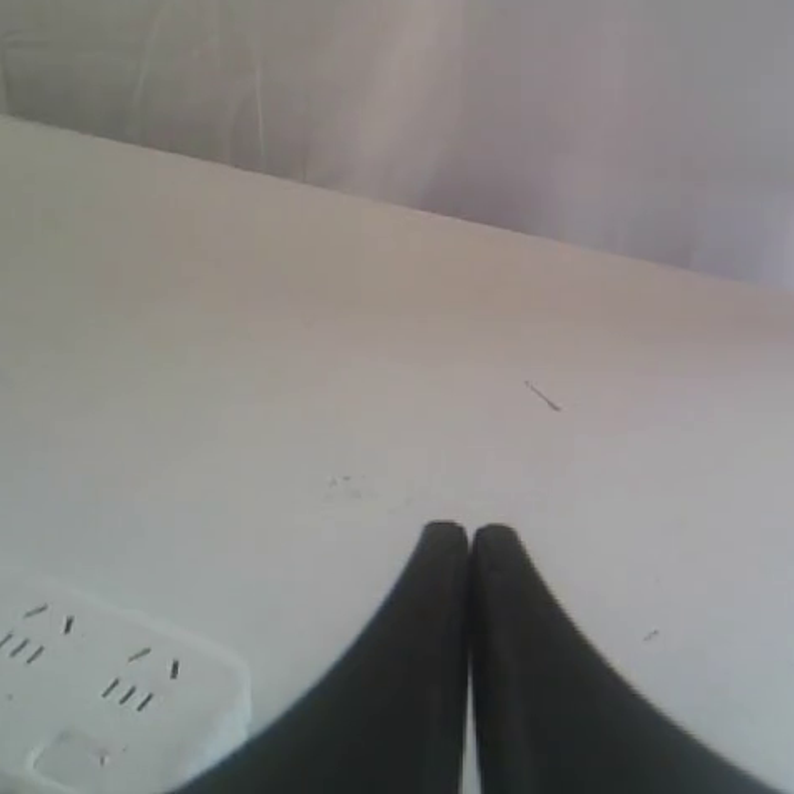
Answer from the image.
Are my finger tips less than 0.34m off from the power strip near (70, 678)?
yes

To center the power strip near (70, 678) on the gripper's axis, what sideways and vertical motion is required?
0.108m left; 0.090m down

